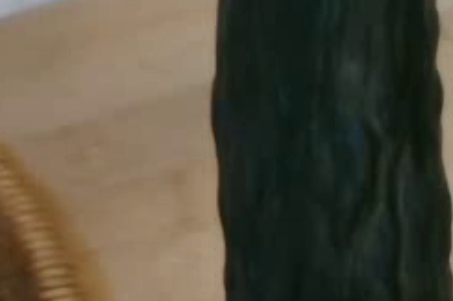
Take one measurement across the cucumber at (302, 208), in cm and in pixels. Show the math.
Real span ~ 2.9 cm
Opposite edges: (221, 215), (449, 197)
Apparent span = sqrt((449 - 221)**2 + (215 - 197)**2) = 229 px
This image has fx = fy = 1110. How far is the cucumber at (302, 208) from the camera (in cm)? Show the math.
Distance from the camera = focal length * real span / apparent span = 1110 * 2.9 / 229 = 14.1 cm
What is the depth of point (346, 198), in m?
0.136
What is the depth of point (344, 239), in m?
0.137
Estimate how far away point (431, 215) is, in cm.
14.0
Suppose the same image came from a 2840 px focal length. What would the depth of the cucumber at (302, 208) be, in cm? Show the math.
Distance from the camera = focal length * real span / apparent span = 2840 * 2.9 / 229 = 36.0 cm
